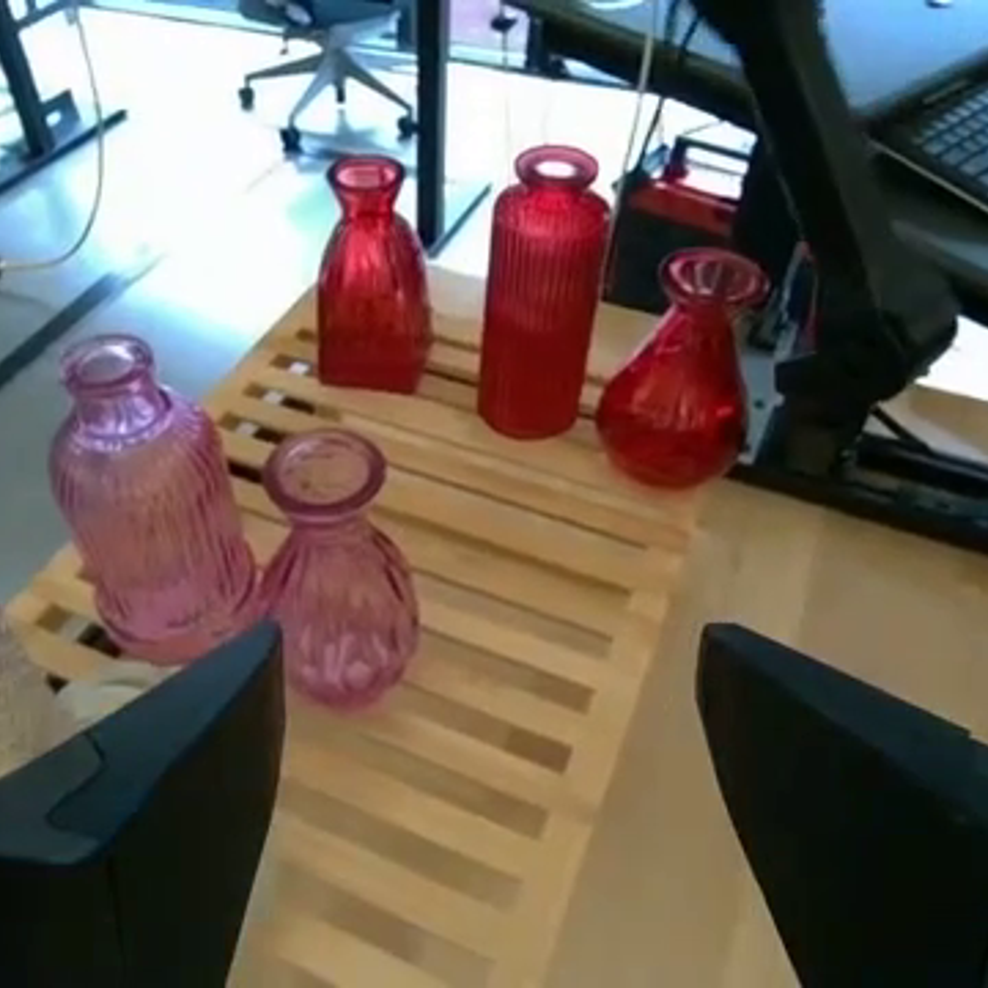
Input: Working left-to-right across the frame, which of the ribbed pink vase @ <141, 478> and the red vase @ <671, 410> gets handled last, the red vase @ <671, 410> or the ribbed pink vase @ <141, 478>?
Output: the red vase
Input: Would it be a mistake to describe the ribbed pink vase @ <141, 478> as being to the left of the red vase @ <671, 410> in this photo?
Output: no
